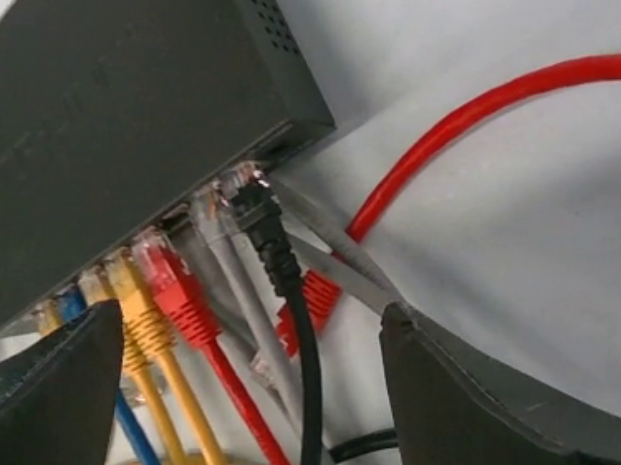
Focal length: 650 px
Q: Tell me the distance from the viewpoint to the plugs seen at 163,283.
A: ~20.5cm.
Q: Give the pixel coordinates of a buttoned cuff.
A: I don't see a buttoned cuff.
